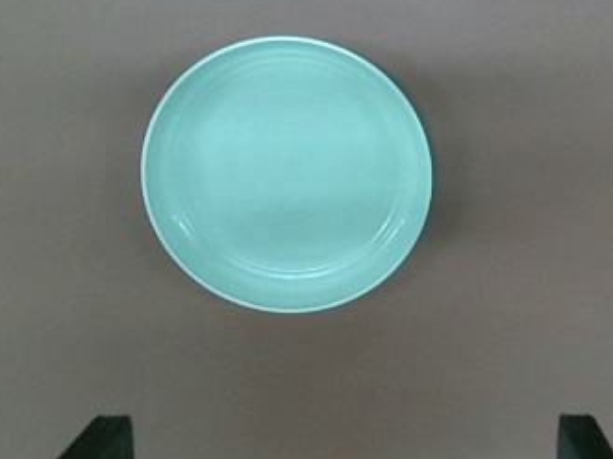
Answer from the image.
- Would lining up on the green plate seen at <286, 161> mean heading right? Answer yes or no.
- no
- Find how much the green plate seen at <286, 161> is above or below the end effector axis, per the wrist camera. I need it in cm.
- 3 centimetres up
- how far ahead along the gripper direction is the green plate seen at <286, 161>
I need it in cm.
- approx. 35 centimetres
